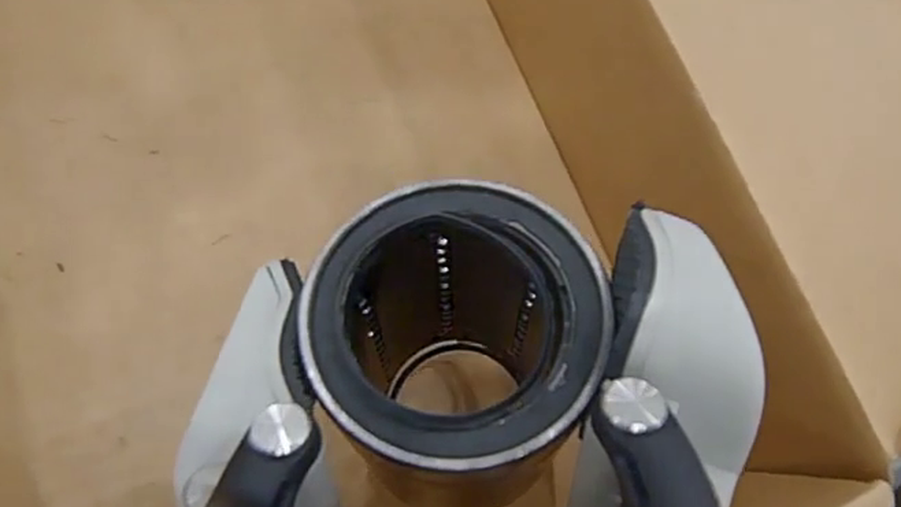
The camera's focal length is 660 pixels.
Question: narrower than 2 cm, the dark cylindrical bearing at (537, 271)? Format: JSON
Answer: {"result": false}

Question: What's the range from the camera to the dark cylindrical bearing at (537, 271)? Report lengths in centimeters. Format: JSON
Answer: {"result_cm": 11.1}

